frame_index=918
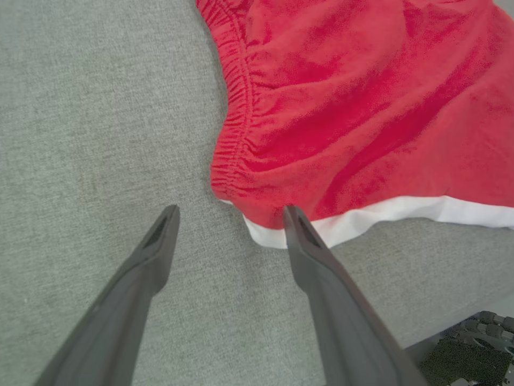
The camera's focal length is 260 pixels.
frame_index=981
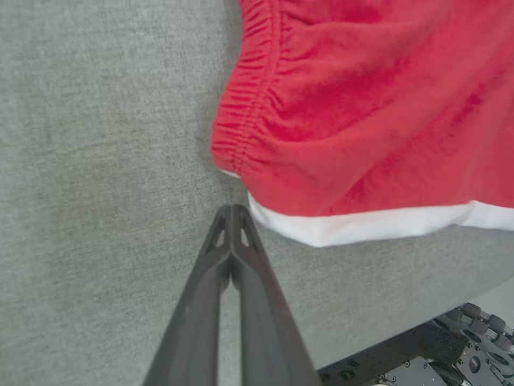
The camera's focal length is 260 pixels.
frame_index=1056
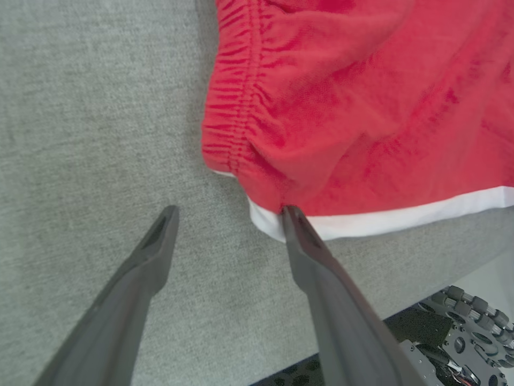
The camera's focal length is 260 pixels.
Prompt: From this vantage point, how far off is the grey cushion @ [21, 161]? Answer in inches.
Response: Depth: 3.0 inches.

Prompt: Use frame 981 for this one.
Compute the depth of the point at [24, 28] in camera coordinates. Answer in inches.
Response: Estimated at 3.0 inches.

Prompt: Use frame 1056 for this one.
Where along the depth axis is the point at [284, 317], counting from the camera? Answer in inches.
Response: It's roughly 4.9 inches from the lens.

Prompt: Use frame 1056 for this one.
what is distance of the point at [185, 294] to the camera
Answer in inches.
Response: Somewhere near 4.0 inches.

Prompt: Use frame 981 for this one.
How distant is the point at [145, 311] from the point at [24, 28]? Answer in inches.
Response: Looks like 4.4 inches.

